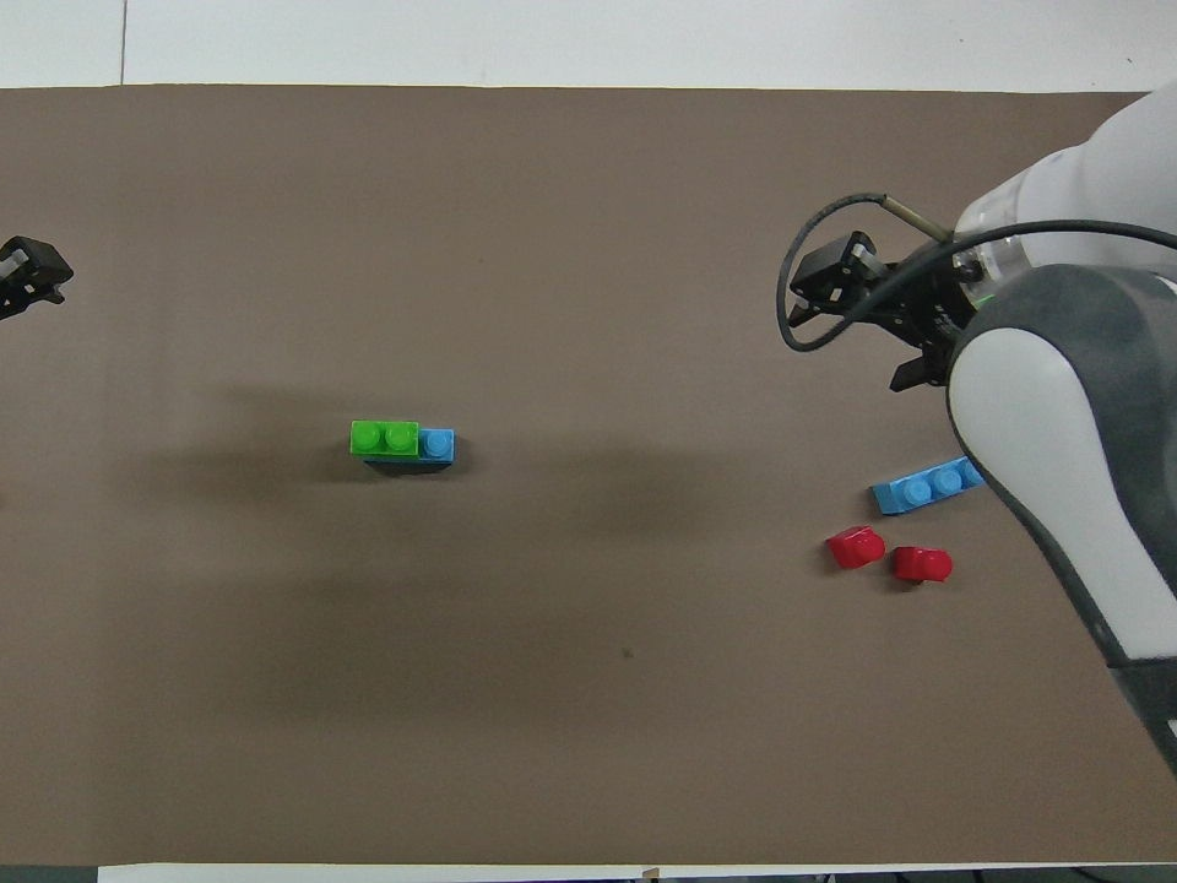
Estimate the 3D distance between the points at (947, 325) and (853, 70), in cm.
54.6
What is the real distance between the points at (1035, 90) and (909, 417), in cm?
39.4
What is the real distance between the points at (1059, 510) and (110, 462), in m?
0.791
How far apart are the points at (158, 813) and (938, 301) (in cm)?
79.5
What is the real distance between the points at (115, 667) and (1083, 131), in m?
1.141
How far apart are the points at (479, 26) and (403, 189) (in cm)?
20.4
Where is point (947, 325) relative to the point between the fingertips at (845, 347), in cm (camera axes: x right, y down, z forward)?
-0.3, 0.3, -14.1
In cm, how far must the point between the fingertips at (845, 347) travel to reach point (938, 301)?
14.8
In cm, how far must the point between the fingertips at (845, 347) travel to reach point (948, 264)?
16.1
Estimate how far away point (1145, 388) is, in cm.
29.9
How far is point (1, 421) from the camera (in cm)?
85.8
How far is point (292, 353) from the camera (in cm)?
87.3
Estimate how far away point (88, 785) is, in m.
0.814
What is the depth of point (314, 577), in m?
0.844
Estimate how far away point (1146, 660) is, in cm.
31.2
